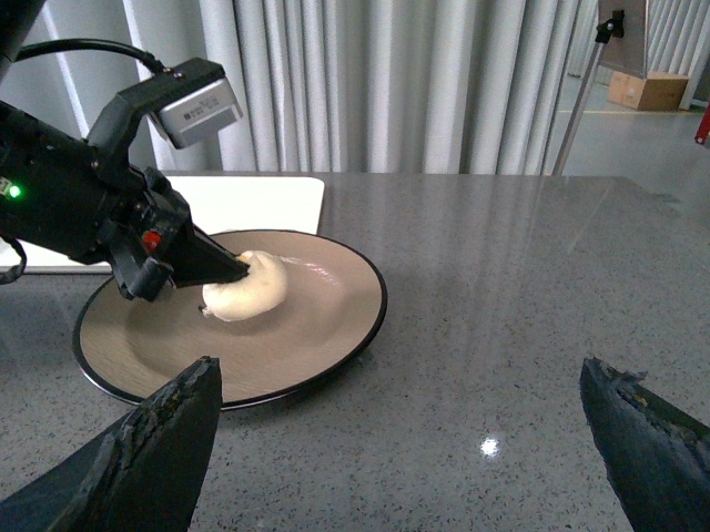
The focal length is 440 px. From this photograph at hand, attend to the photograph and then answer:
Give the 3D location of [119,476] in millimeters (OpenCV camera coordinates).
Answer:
(-35, 30, 65)

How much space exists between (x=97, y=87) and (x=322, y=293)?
56.7 centimetres

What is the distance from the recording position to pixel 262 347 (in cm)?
33.2

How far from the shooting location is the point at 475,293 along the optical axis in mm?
422

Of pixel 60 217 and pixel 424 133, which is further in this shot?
pixel 424 133

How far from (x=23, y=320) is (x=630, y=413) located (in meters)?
0.450

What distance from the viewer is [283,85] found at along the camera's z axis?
0.662m

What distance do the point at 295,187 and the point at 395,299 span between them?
0.314m

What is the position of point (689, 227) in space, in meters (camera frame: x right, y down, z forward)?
(0.425, -0.056, 0.557)

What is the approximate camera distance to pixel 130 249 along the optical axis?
0.247 metres

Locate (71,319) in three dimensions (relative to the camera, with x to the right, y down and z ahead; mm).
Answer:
(-246, 42, 380)

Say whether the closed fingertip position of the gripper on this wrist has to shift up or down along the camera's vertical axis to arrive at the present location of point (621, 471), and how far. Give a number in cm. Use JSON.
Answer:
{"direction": "down", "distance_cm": 1.7}

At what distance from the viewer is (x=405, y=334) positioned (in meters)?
0.367

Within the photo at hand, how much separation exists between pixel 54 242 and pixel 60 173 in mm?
40

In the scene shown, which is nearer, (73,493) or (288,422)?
(73,493)

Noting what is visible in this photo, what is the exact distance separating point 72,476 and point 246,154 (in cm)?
70.8

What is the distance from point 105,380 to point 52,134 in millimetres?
135

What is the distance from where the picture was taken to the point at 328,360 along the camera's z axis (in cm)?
28.0

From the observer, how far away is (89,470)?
64 mm

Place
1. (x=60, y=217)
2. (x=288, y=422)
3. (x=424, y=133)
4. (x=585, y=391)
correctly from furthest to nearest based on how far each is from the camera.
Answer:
(x=424, y=133) → (x=288, y=422) → (x=60, y=217) → (x=585, y=391)

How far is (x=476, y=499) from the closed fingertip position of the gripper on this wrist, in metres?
0.185

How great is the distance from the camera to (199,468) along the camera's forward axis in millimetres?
89

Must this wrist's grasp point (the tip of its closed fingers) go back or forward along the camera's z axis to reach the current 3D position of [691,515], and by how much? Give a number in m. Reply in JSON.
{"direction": "back", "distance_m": 0.029}

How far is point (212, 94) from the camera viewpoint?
9.55 inches

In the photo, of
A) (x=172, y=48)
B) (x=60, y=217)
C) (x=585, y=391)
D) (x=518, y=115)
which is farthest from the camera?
(x=518, y=115)

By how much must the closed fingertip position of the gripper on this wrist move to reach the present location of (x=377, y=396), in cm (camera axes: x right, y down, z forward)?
(0.8, 6.5, 20.7)
